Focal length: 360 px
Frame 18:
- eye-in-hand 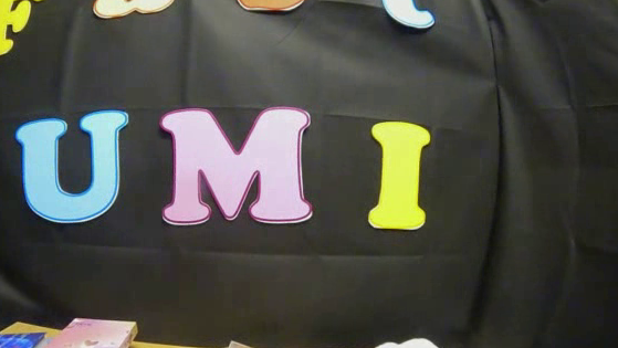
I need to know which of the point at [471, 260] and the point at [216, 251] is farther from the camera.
the point at [471, 260]
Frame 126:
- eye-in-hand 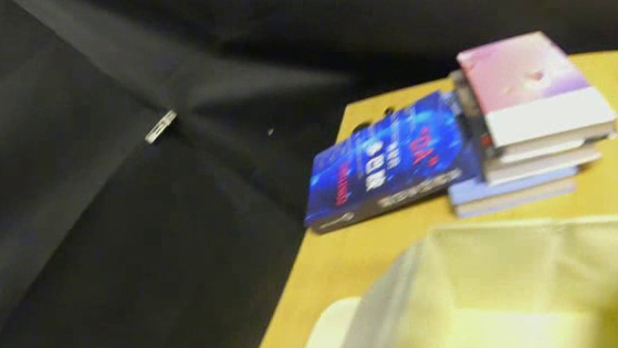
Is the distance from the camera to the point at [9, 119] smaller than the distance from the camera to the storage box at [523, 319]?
no
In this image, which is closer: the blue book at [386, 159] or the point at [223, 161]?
the blue book at [386, 159]
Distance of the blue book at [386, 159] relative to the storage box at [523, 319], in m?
0.327 m
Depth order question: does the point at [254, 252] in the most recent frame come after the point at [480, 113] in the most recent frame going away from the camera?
yes
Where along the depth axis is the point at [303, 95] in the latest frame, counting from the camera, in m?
0.881 m
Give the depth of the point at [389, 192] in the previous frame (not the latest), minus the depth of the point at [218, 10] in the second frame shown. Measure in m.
0.195 m
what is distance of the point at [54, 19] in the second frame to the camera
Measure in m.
0.654 m
